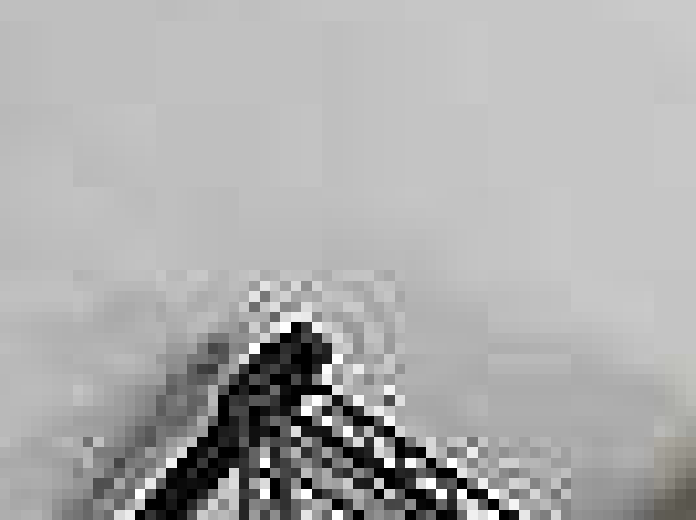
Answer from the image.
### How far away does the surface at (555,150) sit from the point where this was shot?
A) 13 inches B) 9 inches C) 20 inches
C) 20 inches

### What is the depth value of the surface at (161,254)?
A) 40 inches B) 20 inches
B) 20 inches

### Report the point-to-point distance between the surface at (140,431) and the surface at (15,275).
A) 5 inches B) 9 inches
A) 5 inches

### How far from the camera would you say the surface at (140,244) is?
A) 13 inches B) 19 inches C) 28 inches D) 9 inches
B) 19 inches

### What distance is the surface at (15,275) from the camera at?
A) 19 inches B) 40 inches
A) 19 inches

